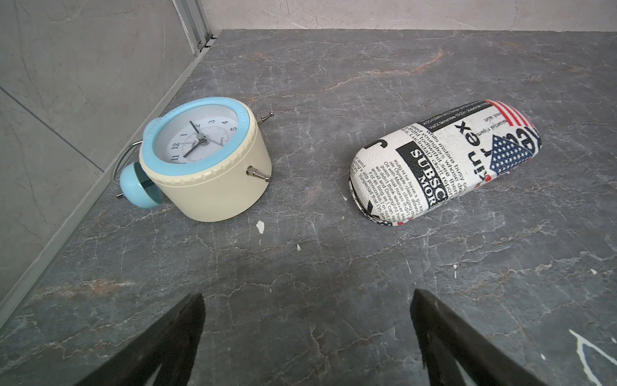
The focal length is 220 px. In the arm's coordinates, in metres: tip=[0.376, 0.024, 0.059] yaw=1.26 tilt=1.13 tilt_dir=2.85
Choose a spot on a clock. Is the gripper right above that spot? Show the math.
Clock: at (203, 157)
Going straight down, the gripper lands at: (311, 322)
Offset right in the picture ≈ -0.072 m
Offset up in the picture ≈ 0.086 m
Picture right, in the arm's axes = (cos(yaw), sin(yaw)) = (cos(1.26), sin(1.26)) = (0.306, 0.952)
Picture up, in the arm's axes = (-sin(yaw), cos(yaw)) = (-0.952, 0.306)
Move = offset right * picture right + offset up * picture up = -0.072 * (0.306, 0.952) + 0.086 * (-0.952, 0.306) = (-0.104, -0.042) m
New position = tip + move = (0.376, 0.024) + (-0.104, -0.042) = (0.272, -0.018) m
Distance to move = sqrt((-0.104)^2 + (-0.042)^2) = 0.112 m
Lined up (within 0.02 m)? 0.112 >= 0.02, so no
